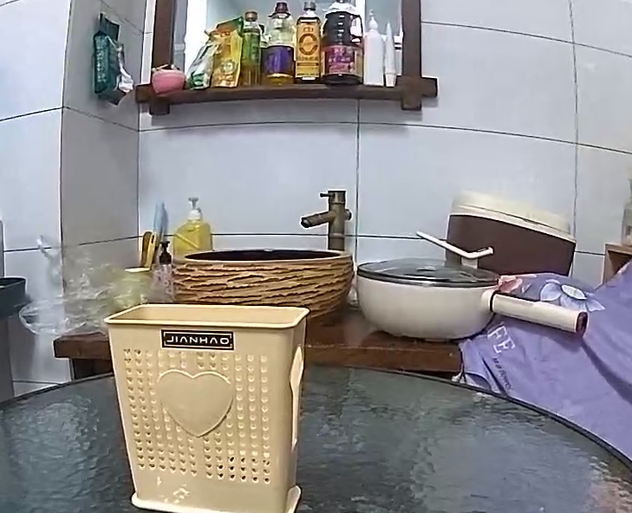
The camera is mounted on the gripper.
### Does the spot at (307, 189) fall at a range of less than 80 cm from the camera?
no

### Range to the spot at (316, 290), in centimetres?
around 102.8 cm

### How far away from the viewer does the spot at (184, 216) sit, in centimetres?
around 143.0 cm

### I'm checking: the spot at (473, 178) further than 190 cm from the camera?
no

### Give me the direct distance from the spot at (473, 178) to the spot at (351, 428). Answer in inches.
around 38.2 in

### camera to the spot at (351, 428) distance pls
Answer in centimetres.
around 56.9 cm

